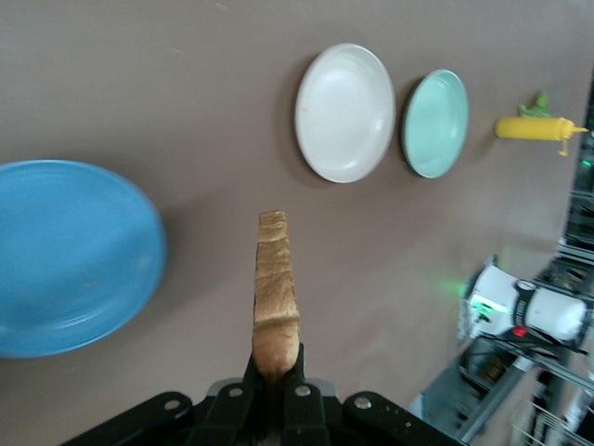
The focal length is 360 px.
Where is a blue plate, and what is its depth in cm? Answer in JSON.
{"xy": [83, 234], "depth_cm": 37.8}
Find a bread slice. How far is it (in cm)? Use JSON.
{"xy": [275, 334], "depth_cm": 13.2}
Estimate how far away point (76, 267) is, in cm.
38.1
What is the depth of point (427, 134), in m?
0.717
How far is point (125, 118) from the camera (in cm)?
38.1
